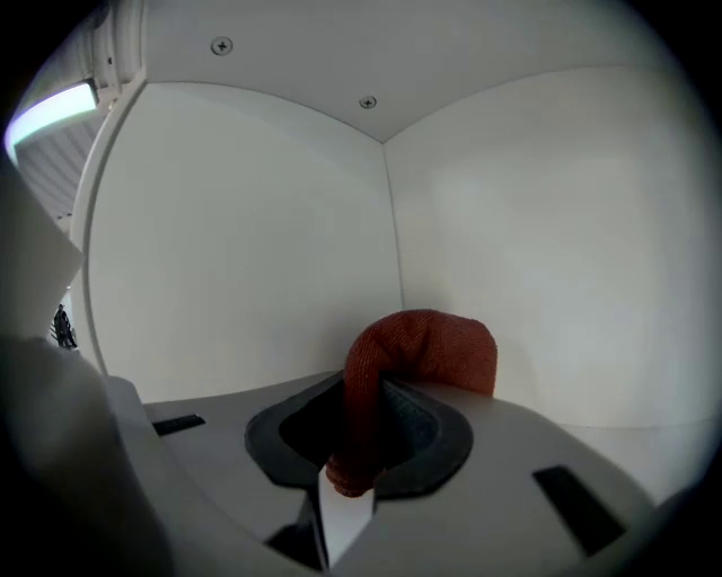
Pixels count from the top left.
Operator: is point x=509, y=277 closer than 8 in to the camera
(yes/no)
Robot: yes
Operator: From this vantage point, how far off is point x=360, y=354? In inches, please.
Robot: 3.7 in
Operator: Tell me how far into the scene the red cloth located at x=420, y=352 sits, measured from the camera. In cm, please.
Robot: 9.8 cm
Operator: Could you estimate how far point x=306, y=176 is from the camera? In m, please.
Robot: 0.119 m
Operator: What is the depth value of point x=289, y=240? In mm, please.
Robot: 112 mm
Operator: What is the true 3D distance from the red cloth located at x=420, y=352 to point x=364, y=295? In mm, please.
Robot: 75 mm
